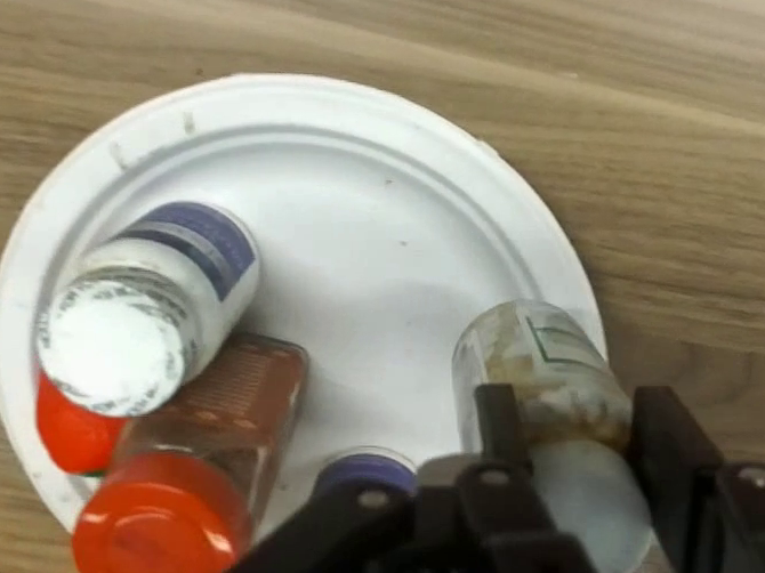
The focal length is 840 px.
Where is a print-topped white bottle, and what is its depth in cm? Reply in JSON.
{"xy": [135, 323], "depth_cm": 21.8}
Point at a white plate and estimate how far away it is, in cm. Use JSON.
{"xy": [409, 234], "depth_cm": 29.2}
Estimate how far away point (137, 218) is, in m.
0.282
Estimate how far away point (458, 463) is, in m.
0.145
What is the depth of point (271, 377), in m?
0.276
